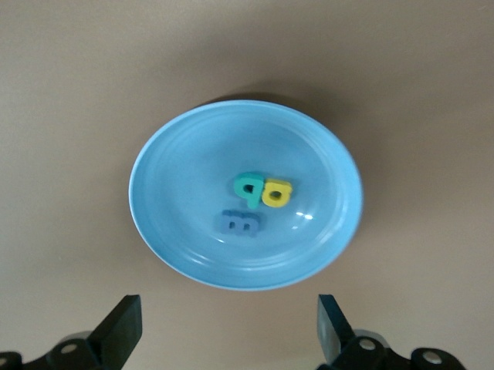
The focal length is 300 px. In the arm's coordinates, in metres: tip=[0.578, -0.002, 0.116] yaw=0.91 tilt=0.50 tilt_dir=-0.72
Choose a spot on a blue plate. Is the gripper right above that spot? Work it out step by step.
Blue plate: at (186, 204)
Where the gripper would land: (240, 188)
Error right in the image: about -0.051 m
Error up in the image: about -0.021 m
Image right, in the arm's axes = (cos(yaw), sin(yaw)) = (cos(0.91), sin(0.91)) = (0.614, 0.790)
Image up, in the arm's axes = (-sin(yaw), cos(yaw)) = (-0.790, 0.614)
Move = error right * image right + error up * image up = -0.051 * (0.614, 0.790) + (-0.021) * (-0.790, 0.614) = (-0.015, -0.053) m
Target = tip + move = (0.578, -0.002) + (-0.015, -0.053) = (0.563, -0.055) m
Distance to move = sqrt((-0.015)^2 + (-0.053)^2) = 0.055 m
Lined up (within 0.02 m)? 0.055 >= 0.02, so no
